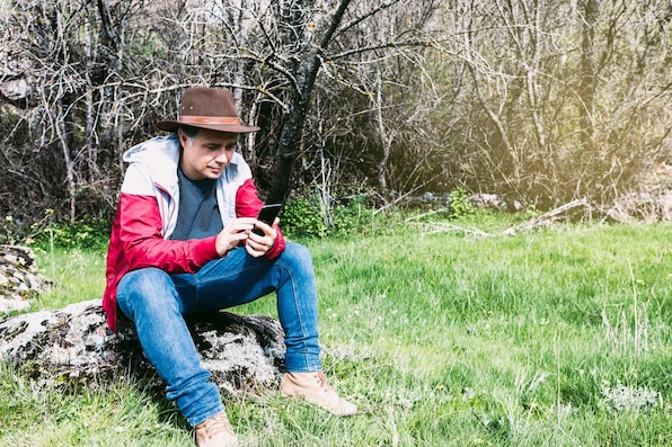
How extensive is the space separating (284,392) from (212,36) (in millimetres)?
5789

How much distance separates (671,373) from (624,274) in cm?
215

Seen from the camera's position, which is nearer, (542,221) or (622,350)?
(622,350)

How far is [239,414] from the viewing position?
2.69 m

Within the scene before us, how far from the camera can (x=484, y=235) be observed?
736 cm

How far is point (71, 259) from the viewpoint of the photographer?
7.39m

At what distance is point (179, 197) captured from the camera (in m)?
2.99

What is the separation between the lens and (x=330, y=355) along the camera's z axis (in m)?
3.36

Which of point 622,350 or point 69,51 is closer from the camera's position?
point 622,350

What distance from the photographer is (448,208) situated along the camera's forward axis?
33.2 ft

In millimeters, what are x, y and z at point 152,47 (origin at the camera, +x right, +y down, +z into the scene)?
(-2978, -2859, 9591)

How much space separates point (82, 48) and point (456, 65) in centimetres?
627

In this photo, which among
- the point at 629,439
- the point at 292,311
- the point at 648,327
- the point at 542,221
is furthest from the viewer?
the point at 542,221

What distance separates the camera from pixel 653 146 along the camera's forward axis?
895cm

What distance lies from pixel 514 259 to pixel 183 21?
3671mm

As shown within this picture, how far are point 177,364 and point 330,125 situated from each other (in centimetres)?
785

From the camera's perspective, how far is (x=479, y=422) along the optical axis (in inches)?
100

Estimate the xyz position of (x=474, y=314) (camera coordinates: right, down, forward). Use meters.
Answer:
(1.03, 0.68, 4.38)

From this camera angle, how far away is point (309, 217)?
9.21m

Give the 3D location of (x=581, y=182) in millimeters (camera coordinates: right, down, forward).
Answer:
(3960, -655, 9474)

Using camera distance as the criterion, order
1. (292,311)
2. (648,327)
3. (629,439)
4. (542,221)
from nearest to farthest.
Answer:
(629,439) < (292,311) < (648,327) < (542,221)

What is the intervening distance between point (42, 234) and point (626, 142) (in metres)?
9.32

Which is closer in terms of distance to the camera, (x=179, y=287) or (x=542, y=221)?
(x=179, y=287)
